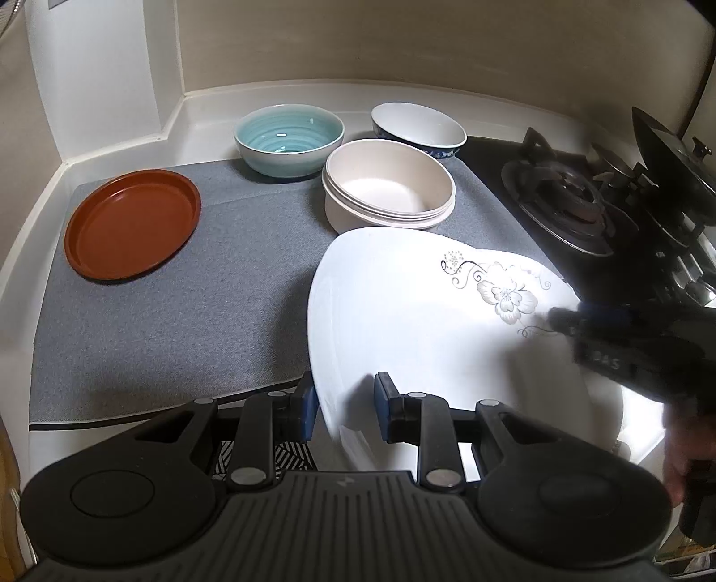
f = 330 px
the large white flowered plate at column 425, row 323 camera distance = 205 millimetres.
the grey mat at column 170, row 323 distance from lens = 233 millimetres.
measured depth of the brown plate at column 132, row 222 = 283 millimetres.
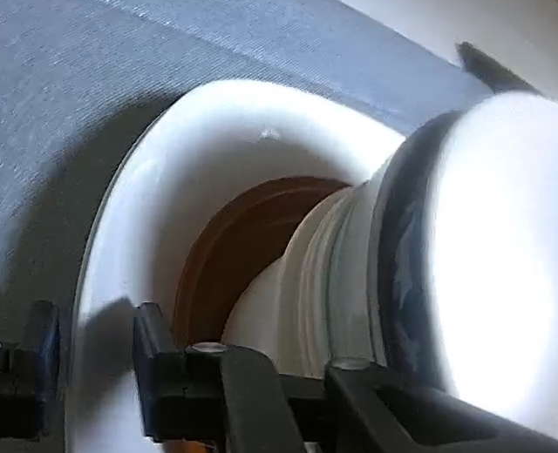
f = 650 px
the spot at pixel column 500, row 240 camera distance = 142 millimetres.
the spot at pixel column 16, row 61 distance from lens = 221 millimetres.
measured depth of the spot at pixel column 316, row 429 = 100 millimetres.
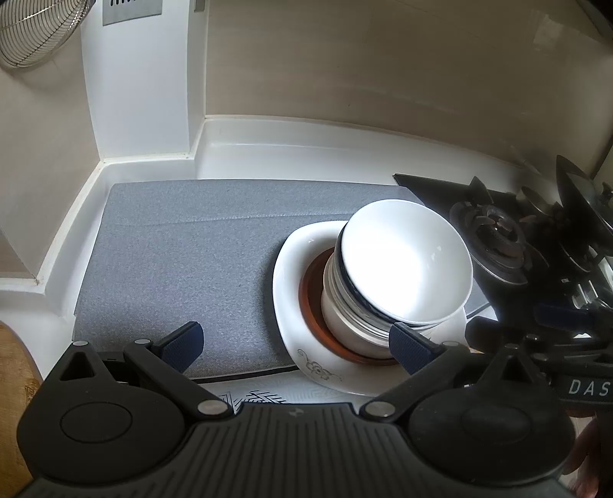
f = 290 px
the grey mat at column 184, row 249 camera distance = 327 millimetres.
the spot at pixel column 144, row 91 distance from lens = 289 millimetres.
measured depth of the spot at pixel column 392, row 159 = 580 millimetres.
